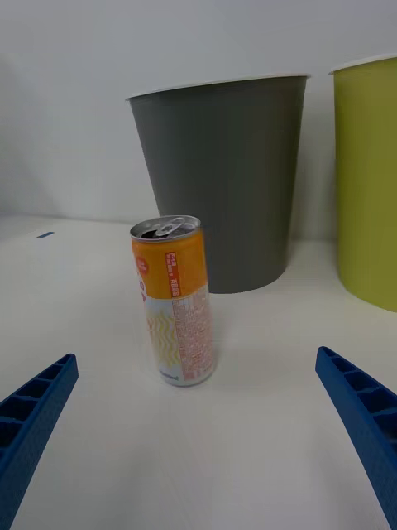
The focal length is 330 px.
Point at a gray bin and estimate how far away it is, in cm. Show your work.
Location: (222, 180)
Opposite edges: (217, 83), (241, 292)
Size in the image = √((241 − 217)² + (292 − 83)²) = 210 px
Actual size ≈ 22.7 cm
Distance = focal length × actual size / size in the image = 330 × 22.7 / 210 = 35.7 cm
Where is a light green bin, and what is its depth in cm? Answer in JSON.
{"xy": [369, 178], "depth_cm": 29.7}
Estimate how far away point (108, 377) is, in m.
0.292
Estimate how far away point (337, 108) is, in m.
0.310
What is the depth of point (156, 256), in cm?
21.5
